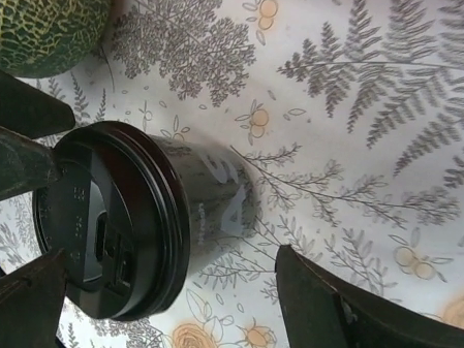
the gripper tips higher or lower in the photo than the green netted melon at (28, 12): lower
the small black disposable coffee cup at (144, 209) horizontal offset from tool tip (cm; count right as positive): -1.0
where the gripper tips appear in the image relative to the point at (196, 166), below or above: below
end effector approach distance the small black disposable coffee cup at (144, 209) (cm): 1.7
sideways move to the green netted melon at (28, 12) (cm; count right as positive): -8.0
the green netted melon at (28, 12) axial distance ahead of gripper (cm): 14.2
